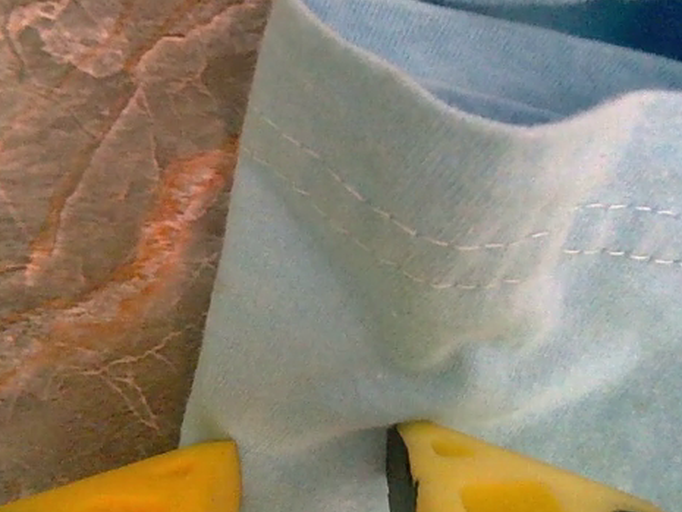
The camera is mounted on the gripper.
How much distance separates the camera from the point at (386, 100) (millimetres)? 70 millimetres.
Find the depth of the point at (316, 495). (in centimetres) 9.6 centimetres.
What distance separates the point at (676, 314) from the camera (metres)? 0.108 metres.
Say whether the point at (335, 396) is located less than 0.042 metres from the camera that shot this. No.
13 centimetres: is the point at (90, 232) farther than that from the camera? No.
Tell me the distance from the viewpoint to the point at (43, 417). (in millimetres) 84 millimetres.
